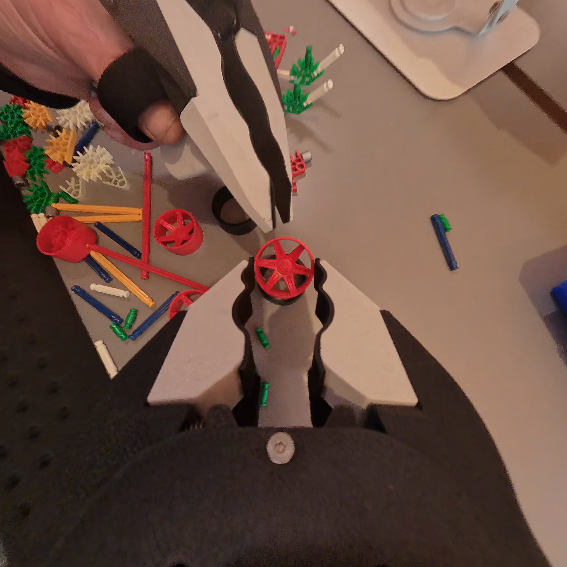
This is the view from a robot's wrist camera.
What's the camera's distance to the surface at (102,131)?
24.8cm or so.
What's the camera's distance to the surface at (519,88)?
25.7cm or so.
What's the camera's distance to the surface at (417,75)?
25.7cm or so.
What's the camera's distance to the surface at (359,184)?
23.6cm or so.
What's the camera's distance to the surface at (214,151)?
10.8cm or so.
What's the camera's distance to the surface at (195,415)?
6.3cm or so.
